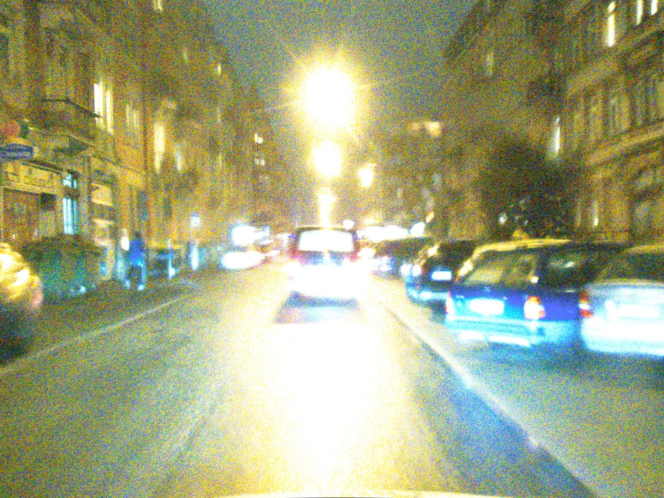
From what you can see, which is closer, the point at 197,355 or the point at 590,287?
the point at 590,287

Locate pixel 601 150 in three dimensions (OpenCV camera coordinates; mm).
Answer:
(11598, -4049, 28777)

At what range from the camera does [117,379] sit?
24.5 ft

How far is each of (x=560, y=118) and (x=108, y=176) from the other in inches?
840

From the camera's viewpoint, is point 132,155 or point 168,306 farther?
point 132,155

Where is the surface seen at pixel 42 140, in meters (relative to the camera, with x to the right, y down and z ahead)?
(-8.31, -2.96, 19.32)

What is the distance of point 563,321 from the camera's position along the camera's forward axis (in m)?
8.09

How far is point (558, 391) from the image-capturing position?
22.3 feet

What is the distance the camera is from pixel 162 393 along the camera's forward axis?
6909 mm

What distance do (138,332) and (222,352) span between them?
277cm

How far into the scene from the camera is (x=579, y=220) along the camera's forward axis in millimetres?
32101

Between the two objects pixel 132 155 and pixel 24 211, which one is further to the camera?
pixel 132 155

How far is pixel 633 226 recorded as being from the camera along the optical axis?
84.8 ft

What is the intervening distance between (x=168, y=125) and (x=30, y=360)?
27160mm

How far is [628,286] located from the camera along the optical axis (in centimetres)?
704

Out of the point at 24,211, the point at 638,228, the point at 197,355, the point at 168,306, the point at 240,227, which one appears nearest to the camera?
the point at 197,355

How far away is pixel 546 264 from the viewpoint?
8.36 metres

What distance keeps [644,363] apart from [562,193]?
86.9 feet

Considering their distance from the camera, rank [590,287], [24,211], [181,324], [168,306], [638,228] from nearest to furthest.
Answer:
[590,287] < [181,324] < [168,306] < [24,211] < [638,228]

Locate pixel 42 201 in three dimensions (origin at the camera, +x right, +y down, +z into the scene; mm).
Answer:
(-8213, -1288, 19093)

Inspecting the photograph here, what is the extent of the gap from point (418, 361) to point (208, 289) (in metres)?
14.2

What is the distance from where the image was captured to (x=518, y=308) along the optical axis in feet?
27.5

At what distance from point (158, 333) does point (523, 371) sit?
636 cm
